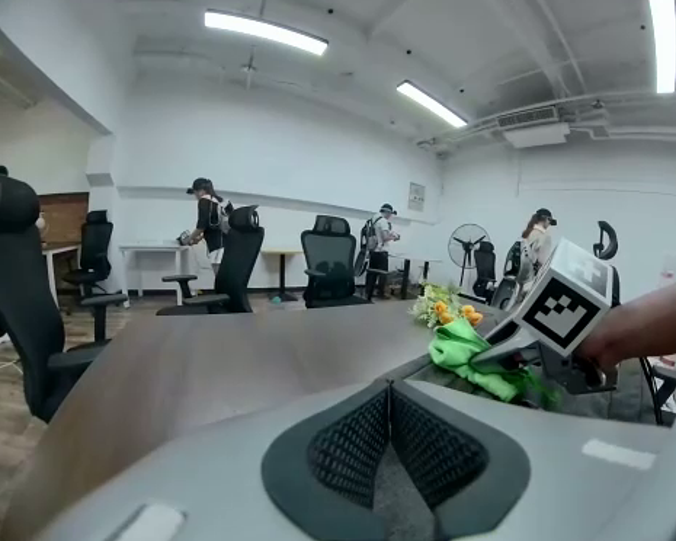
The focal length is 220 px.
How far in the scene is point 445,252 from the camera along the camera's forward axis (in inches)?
164.86

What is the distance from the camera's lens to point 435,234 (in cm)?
444.0

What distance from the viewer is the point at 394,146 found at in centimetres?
370.1

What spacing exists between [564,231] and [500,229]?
1.087 meters

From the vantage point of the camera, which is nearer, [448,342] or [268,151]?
[448,342]

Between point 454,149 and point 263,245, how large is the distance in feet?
13.674

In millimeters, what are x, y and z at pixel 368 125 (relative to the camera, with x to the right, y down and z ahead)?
(441, -2536, 3435)

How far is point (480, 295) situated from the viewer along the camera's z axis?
107.02 inches

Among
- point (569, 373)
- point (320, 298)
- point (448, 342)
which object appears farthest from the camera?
point (320, 298)

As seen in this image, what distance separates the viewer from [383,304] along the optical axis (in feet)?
2.486

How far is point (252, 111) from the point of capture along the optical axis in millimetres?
2747

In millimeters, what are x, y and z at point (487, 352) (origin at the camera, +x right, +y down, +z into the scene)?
(183, 105, 223)

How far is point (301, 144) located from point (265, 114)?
27.43 inches

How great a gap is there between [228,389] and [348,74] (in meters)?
3.590

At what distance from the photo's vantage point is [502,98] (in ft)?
7.090

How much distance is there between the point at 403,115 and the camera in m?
3.189

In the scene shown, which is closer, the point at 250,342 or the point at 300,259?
the point at 250,342

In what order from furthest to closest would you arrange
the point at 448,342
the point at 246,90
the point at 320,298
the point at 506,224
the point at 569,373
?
the point at 506,224
the point at 246,90
the point at 320,298
the point at 448,342
the point at 569,373

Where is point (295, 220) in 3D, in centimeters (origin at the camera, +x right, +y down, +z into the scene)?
(-65.4, -76.4, 337.8)

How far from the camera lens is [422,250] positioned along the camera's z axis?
14.455ft

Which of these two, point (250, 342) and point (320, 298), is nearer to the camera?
point (250, 342)

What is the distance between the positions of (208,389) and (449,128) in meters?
4.431

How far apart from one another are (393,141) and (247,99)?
2.526 meters
